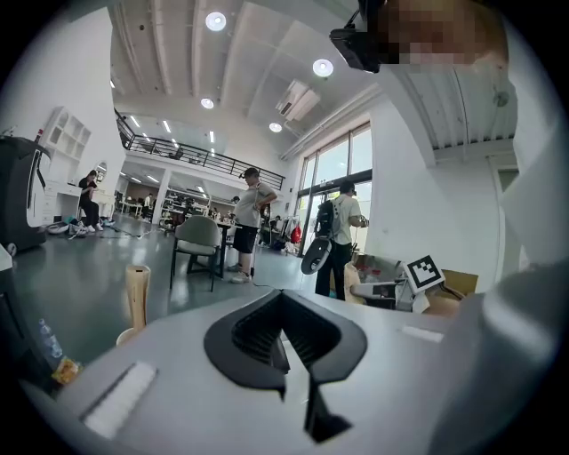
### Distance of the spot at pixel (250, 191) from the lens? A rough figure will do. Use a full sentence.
From the lens, the spot at pixel (250, 191) is about 187 cm away.

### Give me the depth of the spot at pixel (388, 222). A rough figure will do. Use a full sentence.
From the lens, the spot at pixel (388, 222) is about 213 cm away.

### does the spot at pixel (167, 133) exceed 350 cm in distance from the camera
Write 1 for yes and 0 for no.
1

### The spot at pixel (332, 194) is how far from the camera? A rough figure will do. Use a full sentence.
The range from the camera to the spot at pixel (332, 194) is 404 cm.

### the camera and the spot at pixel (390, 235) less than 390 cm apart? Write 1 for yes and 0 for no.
1

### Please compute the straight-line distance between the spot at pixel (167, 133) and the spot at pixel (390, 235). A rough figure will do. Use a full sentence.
The vector from the spot at pixel (167, 133) to the spot at pixel (390, 235) has a length of 1073 cm.

